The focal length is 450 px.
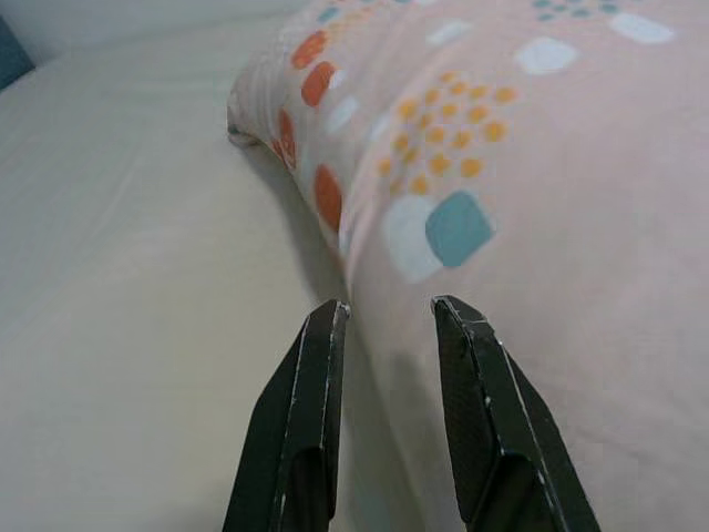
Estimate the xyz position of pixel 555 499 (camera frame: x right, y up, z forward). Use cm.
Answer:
(2.7, -3.3, 6.3)

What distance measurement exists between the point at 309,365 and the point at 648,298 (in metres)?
0.086

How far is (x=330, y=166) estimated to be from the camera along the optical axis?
0.243m

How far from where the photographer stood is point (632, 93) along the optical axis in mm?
153

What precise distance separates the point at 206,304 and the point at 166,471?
0.387 feet

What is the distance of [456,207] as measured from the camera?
0.165 meters

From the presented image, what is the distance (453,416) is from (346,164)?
162mm

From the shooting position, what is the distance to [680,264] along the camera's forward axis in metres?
0.112

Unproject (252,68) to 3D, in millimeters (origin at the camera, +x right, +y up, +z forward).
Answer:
(-92, 166, 383)

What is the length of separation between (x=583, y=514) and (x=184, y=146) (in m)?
0.545

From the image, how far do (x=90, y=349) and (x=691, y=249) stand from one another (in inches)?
13.91

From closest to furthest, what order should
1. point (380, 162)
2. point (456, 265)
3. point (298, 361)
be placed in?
point (298, 361) < point (456, 265) < point (380, 162)

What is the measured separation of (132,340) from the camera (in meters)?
0.319

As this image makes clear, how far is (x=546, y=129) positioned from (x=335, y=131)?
12.0cm

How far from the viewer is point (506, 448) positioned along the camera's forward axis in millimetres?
68

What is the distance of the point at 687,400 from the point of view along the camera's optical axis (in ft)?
0.327

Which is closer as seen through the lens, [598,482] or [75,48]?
[598,482]

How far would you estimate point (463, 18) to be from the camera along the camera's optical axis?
0.769 ft

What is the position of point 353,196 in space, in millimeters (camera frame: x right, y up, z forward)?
(-3, 32, 215)

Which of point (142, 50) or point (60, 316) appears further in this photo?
point (142, 50)

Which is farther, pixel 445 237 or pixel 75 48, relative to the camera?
pixel 75 48

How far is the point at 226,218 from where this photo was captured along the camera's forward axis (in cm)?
39.6

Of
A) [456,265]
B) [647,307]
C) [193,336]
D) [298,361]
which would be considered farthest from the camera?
[193,336]
